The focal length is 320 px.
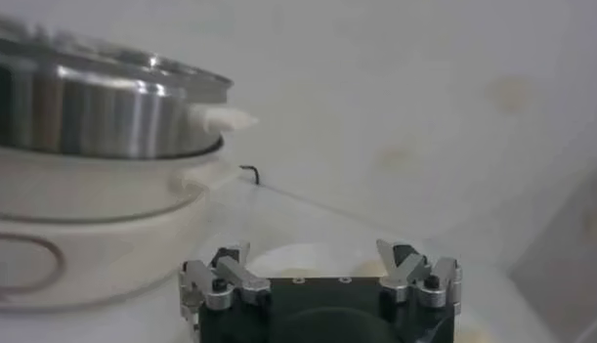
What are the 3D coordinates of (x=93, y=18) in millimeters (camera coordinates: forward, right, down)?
(740, -474, -354)

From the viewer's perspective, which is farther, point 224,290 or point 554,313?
point 554,313

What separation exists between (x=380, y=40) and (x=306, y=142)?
233mm

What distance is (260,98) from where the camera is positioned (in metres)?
0.67

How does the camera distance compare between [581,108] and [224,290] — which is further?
[581,108]

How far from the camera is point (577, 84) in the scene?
1.685 feet

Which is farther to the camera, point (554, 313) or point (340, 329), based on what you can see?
point (554, 313)

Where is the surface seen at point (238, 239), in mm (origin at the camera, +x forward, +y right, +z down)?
(461, -85, 98)

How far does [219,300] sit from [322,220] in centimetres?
51.0

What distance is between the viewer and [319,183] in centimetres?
66.6

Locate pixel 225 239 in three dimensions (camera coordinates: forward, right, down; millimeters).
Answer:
(448, -102, 95)

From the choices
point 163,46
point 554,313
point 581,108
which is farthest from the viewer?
point 163,46

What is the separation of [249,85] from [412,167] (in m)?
0.37

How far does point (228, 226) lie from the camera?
481 millimetres

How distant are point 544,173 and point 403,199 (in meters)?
0.24

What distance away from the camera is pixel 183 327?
29.5 cm

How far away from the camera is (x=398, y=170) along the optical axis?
2.027ft

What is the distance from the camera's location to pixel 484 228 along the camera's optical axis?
1.955 feet

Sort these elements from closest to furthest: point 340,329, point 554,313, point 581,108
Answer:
point 340,329 → point 581,108 → point 554,313

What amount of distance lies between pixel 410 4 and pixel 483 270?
0.51 m

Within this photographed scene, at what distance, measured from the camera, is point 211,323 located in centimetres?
13.4

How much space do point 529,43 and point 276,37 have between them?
441 mm

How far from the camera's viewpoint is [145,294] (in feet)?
1.03
